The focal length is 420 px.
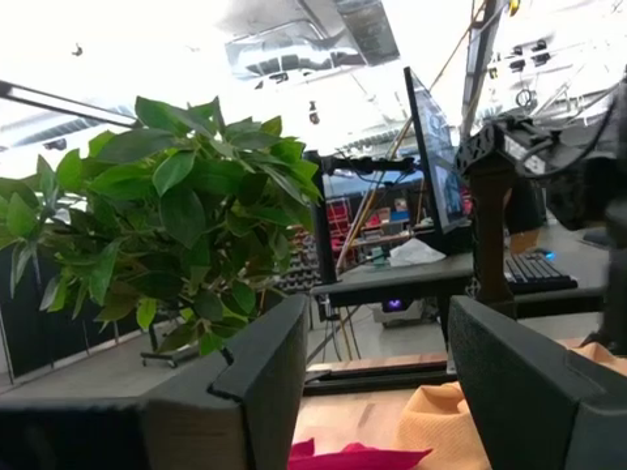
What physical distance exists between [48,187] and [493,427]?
1.002ft

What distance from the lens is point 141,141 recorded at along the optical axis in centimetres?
27.2

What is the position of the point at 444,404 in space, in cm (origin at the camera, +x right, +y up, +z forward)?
(17.8, -22.8, 55.7)

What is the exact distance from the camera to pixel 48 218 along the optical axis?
30.6 cm

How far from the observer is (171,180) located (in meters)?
0.259

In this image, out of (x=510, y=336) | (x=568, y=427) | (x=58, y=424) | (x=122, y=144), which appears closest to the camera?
(x=58, y=424)

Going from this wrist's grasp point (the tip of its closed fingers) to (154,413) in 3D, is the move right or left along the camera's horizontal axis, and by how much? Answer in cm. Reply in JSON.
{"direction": "left", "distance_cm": 3.1}

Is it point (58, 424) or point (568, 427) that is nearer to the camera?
point (58, 424)

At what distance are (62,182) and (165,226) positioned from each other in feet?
0.258

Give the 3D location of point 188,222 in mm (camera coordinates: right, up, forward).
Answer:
(-78, 8, 272)

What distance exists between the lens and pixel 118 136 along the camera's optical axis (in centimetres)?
27.0

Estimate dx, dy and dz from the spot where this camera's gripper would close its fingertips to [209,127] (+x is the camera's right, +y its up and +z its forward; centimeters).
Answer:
(-8.6, 9.2, 18.0)

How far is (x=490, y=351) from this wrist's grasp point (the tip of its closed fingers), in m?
0.034

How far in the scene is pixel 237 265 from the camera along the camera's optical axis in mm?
317

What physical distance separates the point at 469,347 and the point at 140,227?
0.256 meters

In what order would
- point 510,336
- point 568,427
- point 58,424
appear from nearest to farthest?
point 58,424, point 568,427, point 510,336

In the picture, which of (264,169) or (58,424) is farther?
(264,169)

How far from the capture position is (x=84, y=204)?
32.9 centimetres

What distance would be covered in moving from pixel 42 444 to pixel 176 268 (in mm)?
274

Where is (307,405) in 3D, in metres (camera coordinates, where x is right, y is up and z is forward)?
(-0.009, -0.281, 0.697)

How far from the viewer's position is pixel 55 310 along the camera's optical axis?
31.4cm

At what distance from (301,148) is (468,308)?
0.836ft

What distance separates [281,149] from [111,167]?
4.58 inches

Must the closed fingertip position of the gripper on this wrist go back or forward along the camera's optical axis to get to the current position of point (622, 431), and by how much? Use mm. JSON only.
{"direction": "back", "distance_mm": 61}

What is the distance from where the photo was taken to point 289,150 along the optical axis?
1.065ft

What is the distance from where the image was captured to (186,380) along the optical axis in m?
0.064

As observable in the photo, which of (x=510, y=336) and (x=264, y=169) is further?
(x=264, y=169)
